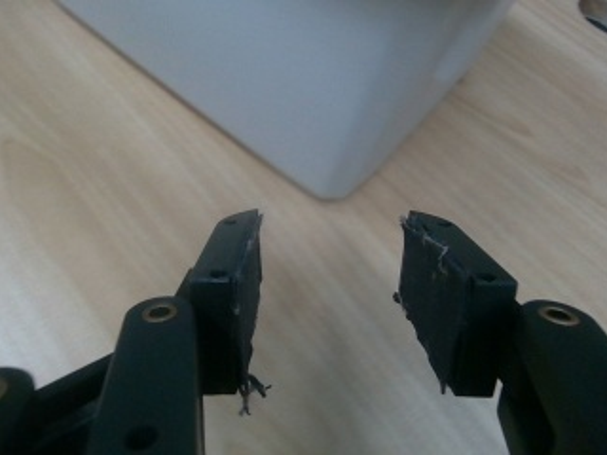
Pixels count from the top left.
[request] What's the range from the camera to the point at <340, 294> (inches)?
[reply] 6.7 in
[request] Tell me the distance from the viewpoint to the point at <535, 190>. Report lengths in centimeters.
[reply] 21.8 cm
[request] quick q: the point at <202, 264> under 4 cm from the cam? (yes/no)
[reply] no
